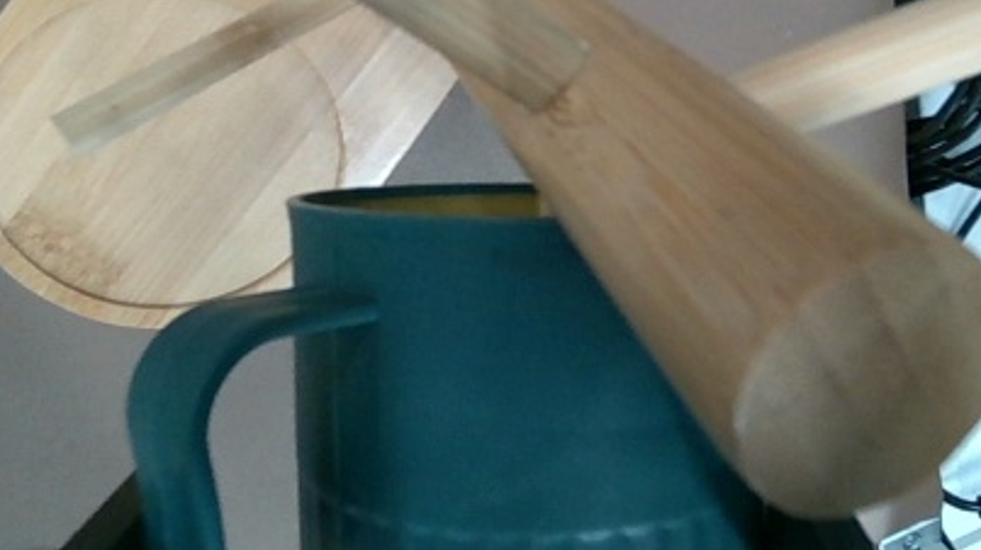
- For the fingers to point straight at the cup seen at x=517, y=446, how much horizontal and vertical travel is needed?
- 0.007 m right; 0.031 m up.
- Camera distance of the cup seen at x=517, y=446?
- Roughly 0.112 m.
